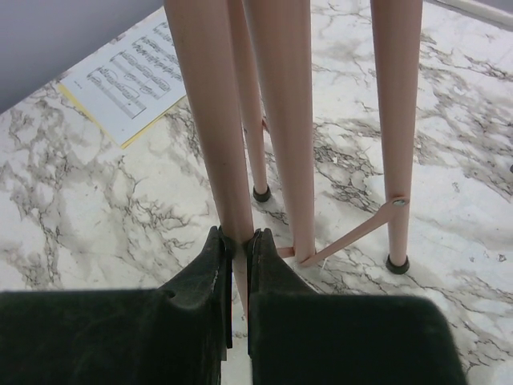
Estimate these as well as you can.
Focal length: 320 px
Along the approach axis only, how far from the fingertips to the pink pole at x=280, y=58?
Estimated 0.016m.
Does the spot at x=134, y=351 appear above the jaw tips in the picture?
No.
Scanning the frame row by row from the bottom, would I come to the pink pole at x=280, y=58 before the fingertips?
No.
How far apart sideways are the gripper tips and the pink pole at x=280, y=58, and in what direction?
For the pink pole at x=280, y=58: 0.013m right.
